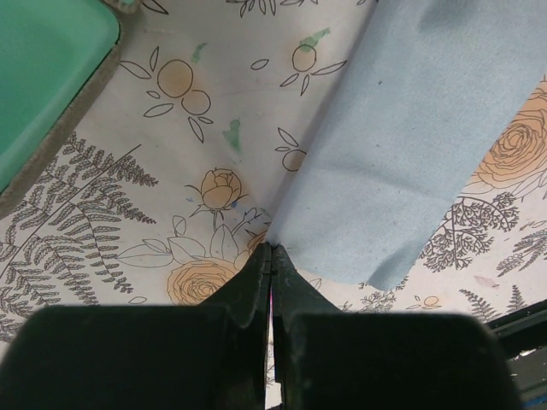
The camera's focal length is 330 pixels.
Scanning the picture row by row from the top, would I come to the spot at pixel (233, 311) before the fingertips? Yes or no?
No.
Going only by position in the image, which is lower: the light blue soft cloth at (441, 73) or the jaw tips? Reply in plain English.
In the image, the jaw tips appear lower than the light blue soft cloth at (441, 73).
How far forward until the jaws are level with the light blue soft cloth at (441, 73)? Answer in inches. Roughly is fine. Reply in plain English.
1 inch more.
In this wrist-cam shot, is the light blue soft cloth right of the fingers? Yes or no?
Yes.
